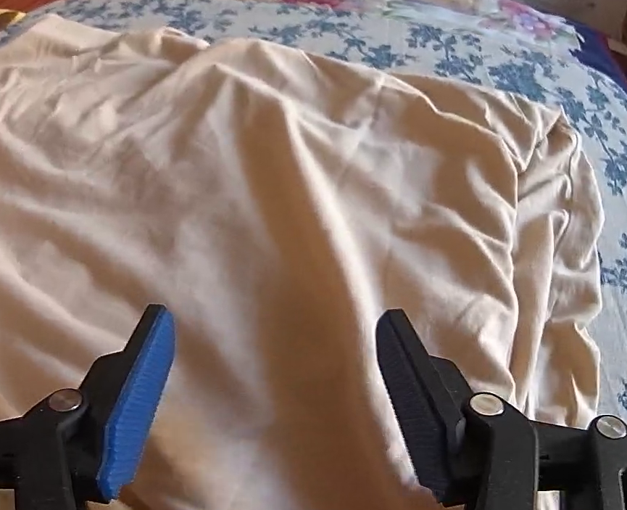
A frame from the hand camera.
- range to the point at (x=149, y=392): 9.2 cm
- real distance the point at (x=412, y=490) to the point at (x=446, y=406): 5.5 cm
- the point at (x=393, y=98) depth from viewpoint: 24.8 cm
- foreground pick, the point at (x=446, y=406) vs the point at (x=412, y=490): the point at (x=446, y=406)
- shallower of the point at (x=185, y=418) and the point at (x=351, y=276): the point at (x=185, y=418)
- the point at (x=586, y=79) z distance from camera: 32.5 cm
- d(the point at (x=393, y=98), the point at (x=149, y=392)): 21.5 cm
